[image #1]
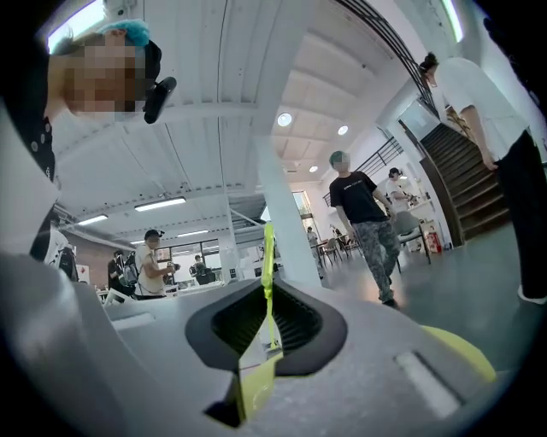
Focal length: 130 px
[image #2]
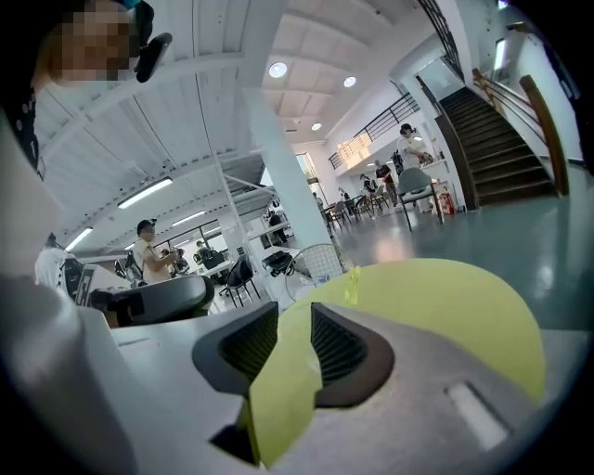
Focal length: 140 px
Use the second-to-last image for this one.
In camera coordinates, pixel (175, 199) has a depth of 2.25 meters.
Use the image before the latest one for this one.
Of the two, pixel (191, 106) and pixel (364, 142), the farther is pixel (364, 142).
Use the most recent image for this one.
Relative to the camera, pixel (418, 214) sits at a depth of 2.08 meters.
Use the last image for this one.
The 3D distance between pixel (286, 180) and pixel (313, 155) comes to 6.07 meters.
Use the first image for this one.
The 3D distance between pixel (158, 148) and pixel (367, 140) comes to 7.50 meters.
